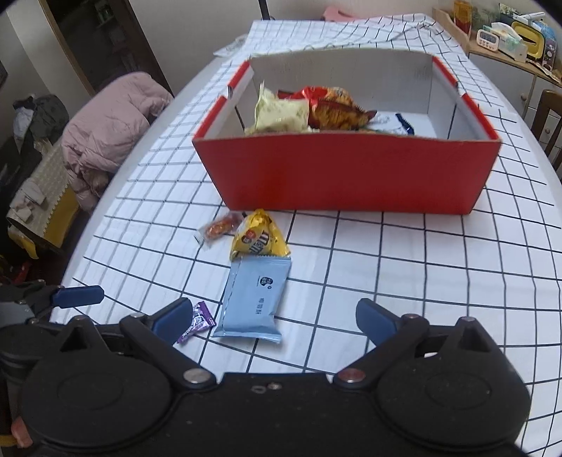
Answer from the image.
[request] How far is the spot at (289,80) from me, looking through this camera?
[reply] 34.5cm
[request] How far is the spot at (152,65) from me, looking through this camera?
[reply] 203.9cm
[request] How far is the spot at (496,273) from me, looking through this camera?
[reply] 19.7cm
